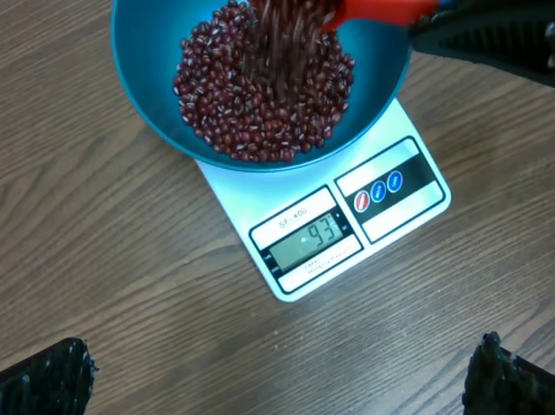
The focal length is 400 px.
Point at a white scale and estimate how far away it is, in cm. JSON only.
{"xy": [321, 213], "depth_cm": 29.2}
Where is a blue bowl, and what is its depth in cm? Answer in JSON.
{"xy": [154, 23], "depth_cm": 24.9}
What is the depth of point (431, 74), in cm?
32.2
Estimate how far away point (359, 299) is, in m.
0.306
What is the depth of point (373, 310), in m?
0.305
